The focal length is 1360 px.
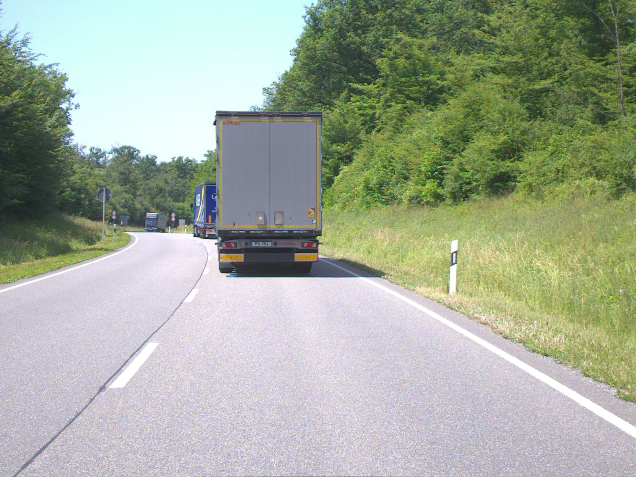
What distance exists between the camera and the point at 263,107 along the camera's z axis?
31.9 meters

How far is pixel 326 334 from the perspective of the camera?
17226mm

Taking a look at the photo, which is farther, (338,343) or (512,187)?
(512,187)

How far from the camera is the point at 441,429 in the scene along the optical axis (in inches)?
382

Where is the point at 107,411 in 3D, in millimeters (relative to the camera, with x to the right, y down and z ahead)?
(-1639, 1333, 10577)

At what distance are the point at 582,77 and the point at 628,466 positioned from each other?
58.4 meters

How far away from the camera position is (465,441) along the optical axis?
9.27m

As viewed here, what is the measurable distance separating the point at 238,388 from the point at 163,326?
6.56m

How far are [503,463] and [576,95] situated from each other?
2301 inches

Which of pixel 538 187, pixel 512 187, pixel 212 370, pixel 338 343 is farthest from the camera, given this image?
pixel 512 187

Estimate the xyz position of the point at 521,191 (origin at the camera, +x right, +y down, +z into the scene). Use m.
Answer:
(9.00, -2.06, 60.44)

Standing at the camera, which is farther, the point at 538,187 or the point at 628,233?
the point at 538,187

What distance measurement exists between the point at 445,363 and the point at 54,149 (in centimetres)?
6323

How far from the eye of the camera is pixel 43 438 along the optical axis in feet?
30.4

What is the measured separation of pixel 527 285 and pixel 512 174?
35.0m

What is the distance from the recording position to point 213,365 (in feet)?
45.1

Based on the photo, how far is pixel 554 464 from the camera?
8.36 metres

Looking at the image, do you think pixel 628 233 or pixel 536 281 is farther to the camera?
pixel 628 233

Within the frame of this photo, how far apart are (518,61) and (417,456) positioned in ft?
229

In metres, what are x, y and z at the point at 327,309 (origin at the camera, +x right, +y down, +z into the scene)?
(0.15, 1.12, 21.65)

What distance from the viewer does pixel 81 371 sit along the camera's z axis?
518 inches

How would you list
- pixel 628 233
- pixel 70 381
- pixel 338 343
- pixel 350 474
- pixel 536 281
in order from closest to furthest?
pixel 350 474 → pixel 70 381 → pixel 338 343 → pixel 536 281 → pixel 628 233

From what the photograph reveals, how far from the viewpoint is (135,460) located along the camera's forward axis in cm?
836
